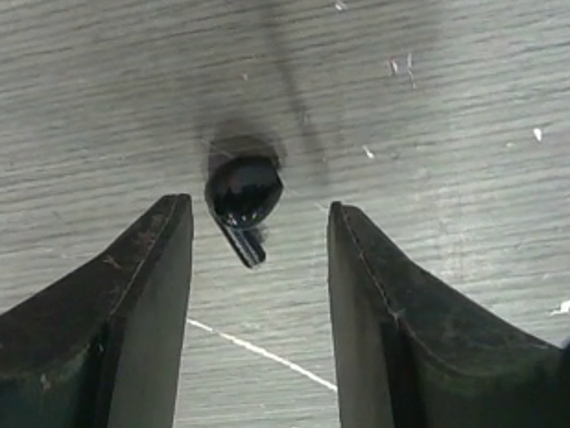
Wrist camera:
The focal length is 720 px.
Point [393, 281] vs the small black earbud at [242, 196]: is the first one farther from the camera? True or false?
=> false
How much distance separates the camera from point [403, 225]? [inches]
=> 6.6in or so.
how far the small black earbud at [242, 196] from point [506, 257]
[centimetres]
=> That's roughly 6.5cm.
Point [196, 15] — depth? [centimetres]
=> 13.1cm or so.
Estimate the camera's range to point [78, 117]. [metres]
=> It's about 0.149m away.
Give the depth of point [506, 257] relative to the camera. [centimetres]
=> That's 17.4cm.
